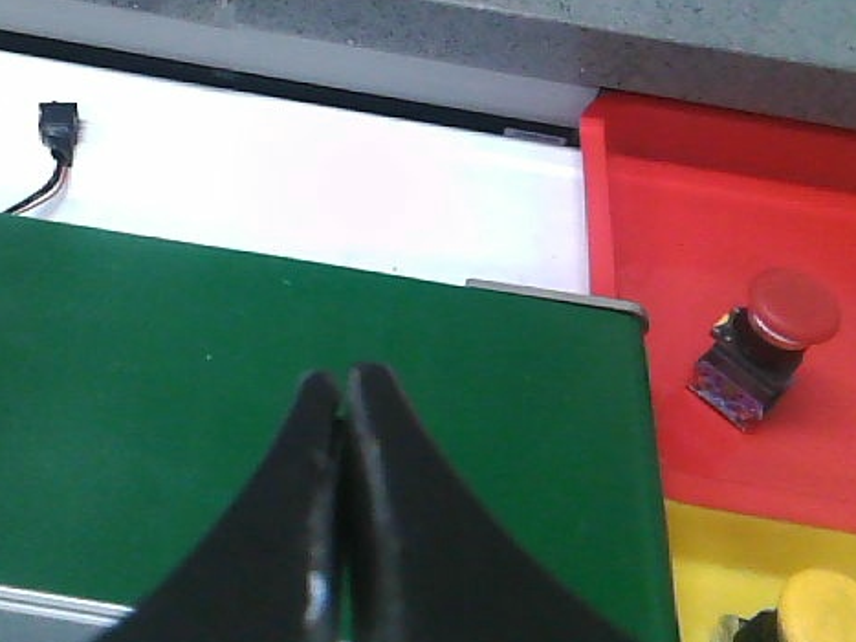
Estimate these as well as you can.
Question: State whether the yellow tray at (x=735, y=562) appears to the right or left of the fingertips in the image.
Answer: right

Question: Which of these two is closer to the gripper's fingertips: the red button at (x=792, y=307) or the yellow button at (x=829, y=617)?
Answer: yellow button

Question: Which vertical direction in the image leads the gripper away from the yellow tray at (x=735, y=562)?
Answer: up

